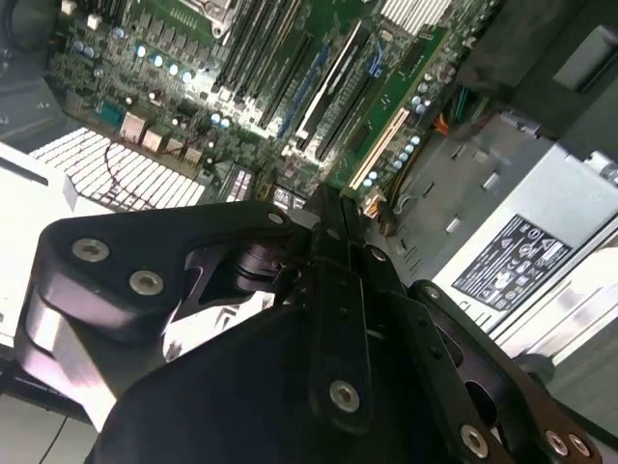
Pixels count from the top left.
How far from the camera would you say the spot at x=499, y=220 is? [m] 0.237 m
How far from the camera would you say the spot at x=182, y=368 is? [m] 0.065 m
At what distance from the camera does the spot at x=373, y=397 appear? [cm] 6.8 cm
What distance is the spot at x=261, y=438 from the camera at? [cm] 6.0 cm
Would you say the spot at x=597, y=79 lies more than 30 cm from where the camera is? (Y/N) N
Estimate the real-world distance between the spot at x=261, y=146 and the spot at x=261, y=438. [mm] 326 mm
